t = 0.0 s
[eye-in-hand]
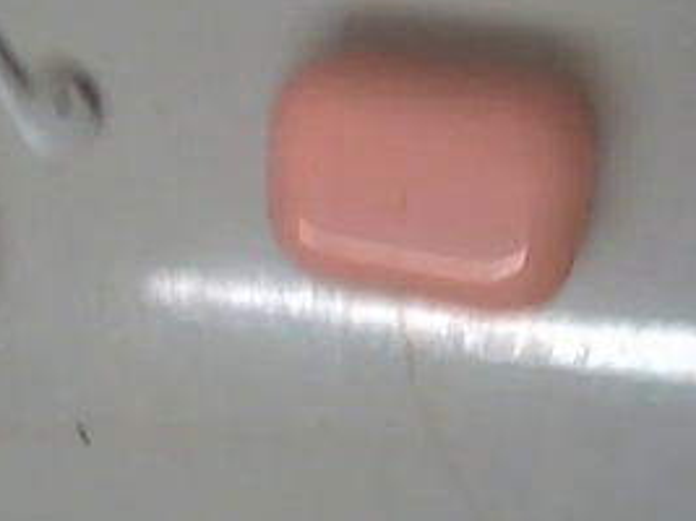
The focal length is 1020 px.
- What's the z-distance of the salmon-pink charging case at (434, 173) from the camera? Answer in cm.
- 17.9 cm
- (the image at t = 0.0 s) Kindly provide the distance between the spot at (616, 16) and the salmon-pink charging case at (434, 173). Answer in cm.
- 4.2 cm
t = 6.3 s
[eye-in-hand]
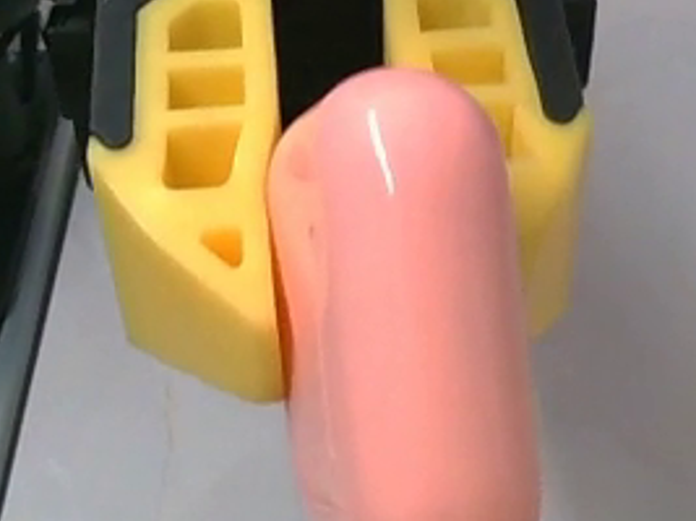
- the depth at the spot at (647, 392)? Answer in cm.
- 38.5 cm
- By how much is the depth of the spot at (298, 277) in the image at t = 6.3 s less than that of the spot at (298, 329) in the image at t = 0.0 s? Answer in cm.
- 10.5 cm
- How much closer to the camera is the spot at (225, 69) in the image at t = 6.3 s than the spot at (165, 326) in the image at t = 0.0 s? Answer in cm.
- 9.1 cm
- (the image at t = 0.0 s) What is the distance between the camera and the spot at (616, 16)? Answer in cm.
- 17.7 cm
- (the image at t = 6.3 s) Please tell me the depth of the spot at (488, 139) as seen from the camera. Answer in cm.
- 10.6 cm
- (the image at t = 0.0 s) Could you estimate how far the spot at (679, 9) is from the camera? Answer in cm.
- 17.3 cm
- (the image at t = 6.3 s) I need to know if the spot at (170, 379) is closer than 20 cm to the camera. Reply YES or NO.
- NO
